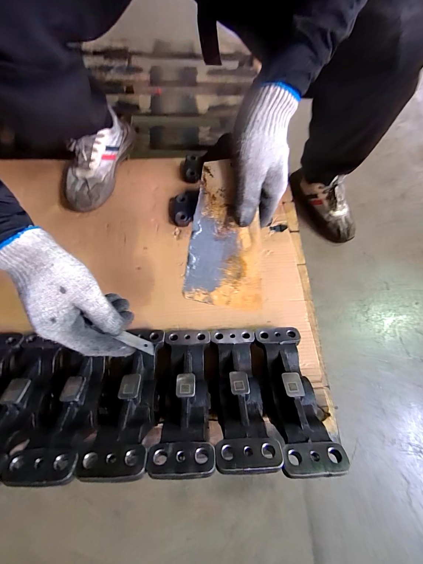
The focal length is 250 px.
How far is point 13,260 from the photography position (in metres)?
0.242

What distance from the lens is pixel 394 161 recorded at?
824 millimetres

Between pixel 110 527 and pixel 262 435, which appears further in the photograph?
pixel 110 527

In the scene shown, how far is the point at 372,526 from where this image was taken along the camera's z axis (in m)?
0.476

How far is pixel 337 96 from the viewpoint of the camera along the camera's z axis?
1.182 feet

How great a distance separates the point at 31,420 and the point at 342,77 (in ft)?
2.133

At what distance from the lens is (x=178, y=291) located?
0.508 meters

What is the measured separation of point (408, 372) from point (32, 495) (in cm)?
84.7

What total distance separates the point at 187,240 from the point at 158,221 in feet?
0.264

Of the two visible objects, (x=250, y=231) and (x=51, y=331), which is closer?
(x=51, y=331)

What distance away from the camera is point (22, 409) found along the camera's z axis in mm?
352

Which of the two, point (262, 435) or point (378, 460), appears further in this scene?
point (378, 460)

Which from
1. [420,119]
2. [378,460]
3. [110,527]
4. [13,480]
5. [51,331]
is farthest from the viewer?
[420,119]

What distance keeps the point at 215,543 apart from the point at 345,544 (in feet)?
0.817

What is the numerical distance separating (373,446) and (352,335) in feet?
0.765

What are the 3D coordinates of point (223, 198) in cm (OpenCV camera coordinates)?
(1.5, -10.5, 30.9)

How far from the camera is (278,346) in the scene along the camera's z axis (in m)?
0.434

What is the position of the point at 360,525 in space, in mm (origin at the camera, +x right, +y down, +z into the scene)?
(287, 470, 477)

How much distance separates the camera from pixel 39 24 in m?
0.244

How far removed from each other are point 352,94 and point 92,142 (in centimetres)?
48.2

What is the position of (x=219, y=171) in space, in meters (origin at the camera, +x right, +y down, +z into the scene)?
(0.010, -0.137, 0.303)

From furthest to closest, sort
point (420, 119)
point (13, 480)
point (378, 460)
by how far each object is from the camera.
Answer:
point (420, 119)
point (378, 460)
point (13, 480)

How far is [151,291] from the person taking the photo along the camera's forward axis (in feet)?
1.637
